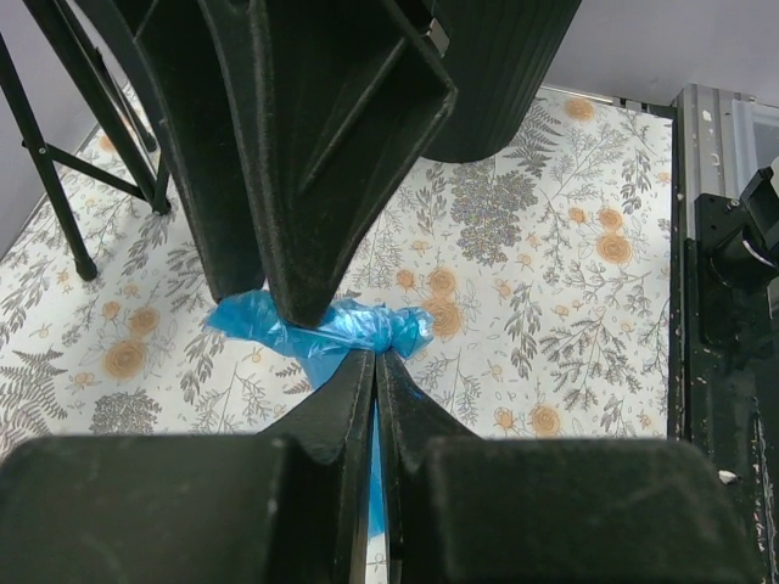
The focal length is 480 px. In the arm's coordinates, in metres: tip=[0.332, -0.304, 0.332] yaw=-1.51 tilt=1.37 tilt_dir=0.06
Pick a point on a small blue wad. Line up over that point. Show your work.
Small blue wad: at (353, 325)
Where the gripper would land: (375, 354)
Error right in the image ≈ -0.006 m
Error up in the image ≈ 0.003 m
Image right, in the arm's axes = (cos(yaw), sin(yaw)) = (cos(-1.51), sin(-1.51)) = (0.061, -0.998)
Image up, in the arm's axes = (-sin(yaw), cos(yaw)) = (0.998, 0.061)
Move = error right * image right + error up * image up = -0.006 * (0.061, -0.998) + 0.003 * (0.998, 0.061) = (0.003, 0.006) m
New position = tip + move = (0.332, -0.304) + (0.003, 0.006) = (0.335, -0.298) m
Distance to move = sqrt(0.003^2 + 0.006^2) = 0.007 m
Lined up already (within 0.02 m)? 0.007 < 0.02, so yes
